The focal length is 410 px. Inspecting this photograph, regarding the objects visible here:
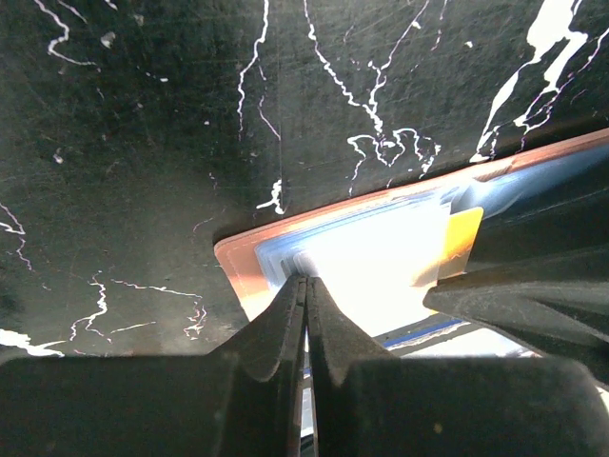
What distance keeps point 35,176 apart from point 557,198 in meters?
0.16

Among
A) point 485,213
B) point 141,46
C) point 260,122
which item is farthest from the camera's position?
point 485,213

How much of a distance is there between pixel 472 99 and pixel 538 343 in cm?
10.2

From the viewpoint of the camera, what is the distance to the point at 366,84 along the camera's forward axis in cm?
9.3

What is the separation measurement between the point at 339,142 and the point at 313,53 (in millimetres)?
28

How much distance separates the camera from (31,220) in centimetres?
9.5

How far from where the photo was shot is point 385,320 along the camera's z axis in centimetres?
20.2

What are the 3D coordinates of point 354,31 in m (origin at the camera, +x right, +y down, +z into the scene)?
(0.010, -0.039, 0.081)

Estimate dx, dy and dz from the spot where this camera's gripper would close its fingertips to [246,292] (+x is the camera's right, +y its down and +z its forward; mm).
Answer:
(-21, 5, 4)

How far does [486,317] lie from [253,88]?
0.13 m

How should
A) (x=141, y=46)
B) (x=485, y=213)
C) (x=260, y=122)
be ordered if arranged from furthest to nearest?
1. (x=485, y=213)
2. (x=260, y=122)
3. (x=141, y=46)

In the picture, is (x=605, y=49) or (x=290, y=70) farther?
(x=605, y=49)

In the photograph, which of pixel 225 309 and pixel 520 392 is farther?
pixel 225 309

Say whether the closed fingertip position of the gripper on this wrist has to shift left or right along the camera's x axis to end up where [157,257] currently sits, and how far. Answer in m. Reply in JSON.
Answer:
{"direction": "left", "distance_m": 0.044}

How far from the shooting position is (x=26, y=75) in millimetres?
68

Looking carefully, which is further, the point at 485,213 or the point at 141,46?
the point at 485,213

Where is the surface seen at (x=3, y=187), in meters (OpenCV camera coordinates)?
(-0.062, -0.009, 0.085)

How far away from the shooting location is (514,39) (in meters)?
0.10

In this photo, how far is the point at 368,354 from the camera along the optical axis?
7.8cm

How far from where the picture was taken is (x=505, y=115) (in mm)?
119

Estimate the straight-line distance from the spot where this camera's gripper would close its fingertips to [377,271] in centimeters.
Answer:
3.1

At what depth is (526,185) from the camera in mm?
146

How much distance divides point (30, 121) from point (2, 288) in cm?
6.2

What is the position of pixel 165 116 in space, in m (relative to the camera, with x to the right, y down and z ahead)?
(-0.028, -0.023, 0.083)

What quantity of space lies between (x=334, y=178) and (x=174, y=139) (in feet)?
0.15

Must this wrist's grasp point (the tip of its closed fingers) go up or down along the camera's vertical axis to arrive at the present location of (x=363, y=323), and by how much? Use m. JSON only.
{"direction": "down", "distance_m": 0.026}

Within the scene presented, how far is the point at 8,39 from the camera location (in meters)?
0.06
